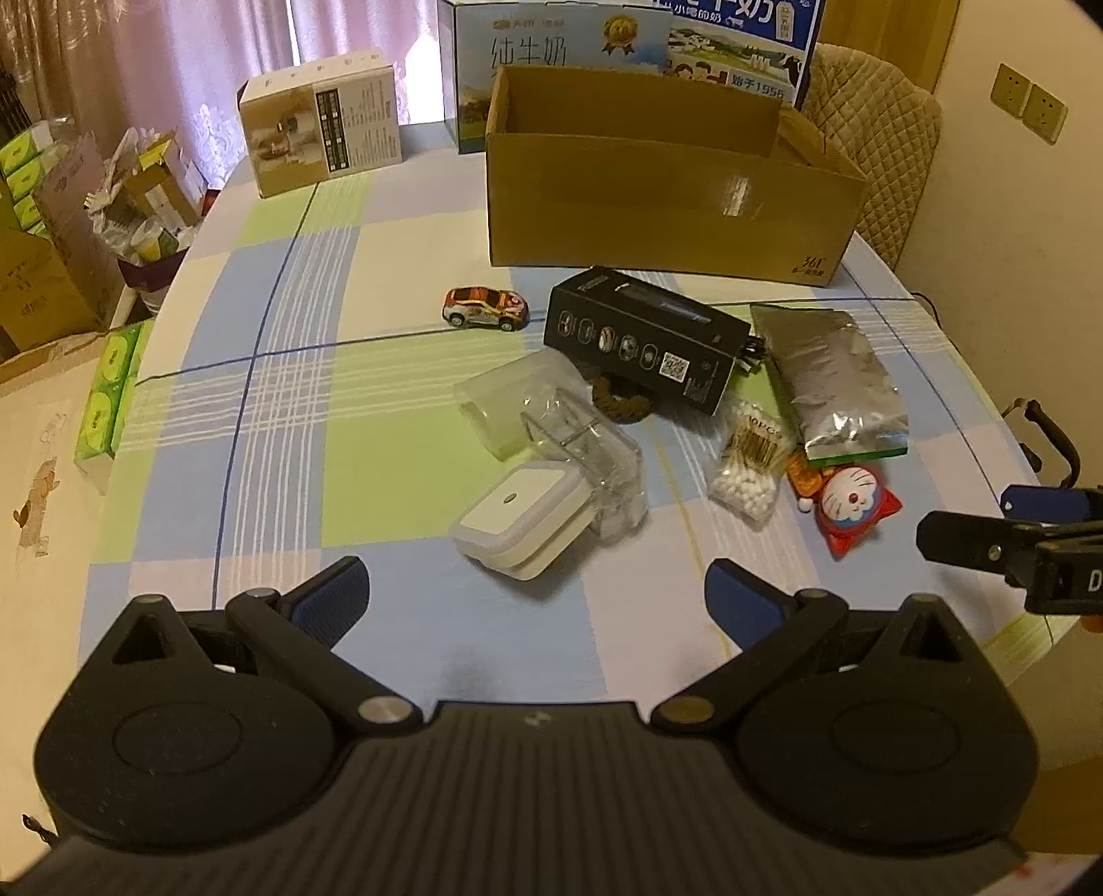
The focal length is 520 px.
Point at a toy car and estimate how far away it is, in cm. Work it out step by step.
Location: (503, 309)
Endpoints: (443, 304), (528, 311)
Size in pixels = sqrt((528 - 443)^2 + (311 - 304)^2) = 85 px
True size: about 6.5 cm
Distance = focal length * true size / size in pixels = 520 * 6.5 / 85 = 39.8 cm
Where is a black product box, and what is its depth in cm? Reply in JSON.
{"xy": [638, 331], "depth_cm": 30.8}
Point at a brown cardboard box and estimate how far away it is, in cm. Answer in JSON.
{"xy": [614, 169], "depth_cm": 34.6}
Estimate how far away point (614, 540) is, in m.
0.287
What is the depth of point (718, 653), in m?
0.248
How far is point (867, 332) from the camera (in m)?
0.409
